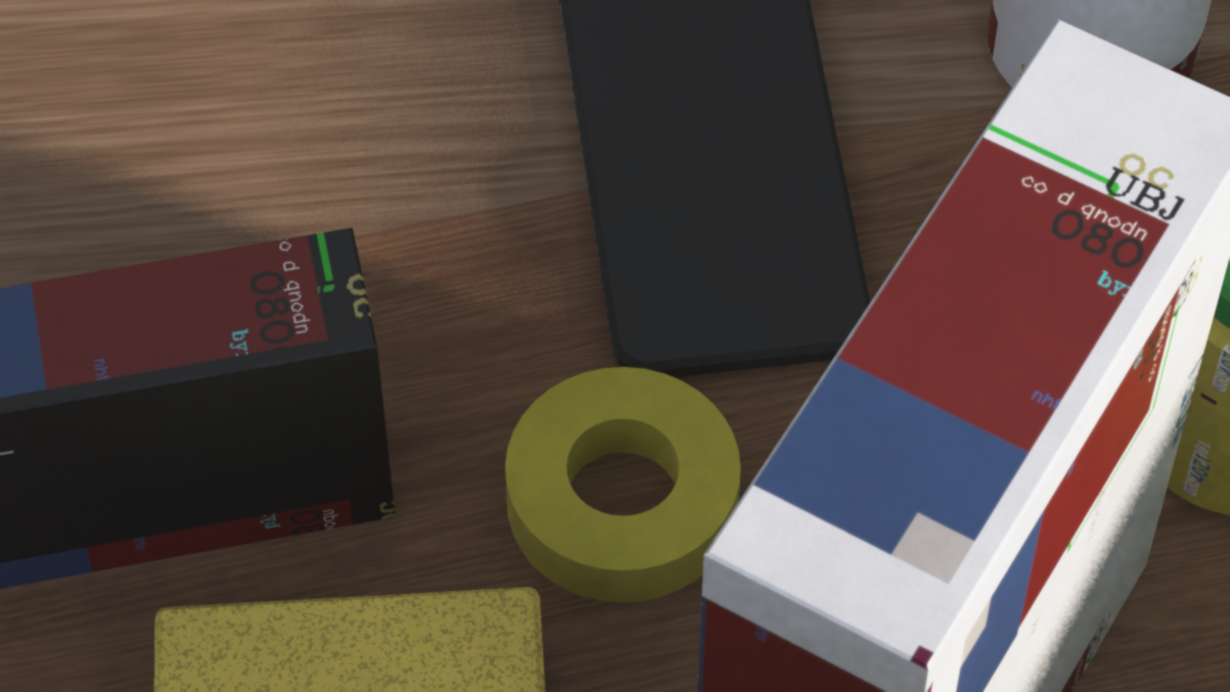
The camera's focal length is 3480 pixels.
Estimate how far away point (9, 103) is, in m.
1.080
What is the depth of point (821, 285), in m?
1.034
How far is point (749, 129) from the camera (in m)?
1.064
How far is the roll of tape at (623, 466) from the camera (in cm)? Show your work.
True size ≈ 7.0 cm
Edges: (623, 367), (623, 602)
Size in pixels = 602 - 367 = 235 px
Depth = focal length · true size / size in pixels = 3480 · 7.0 / 235 = 103.7 cm
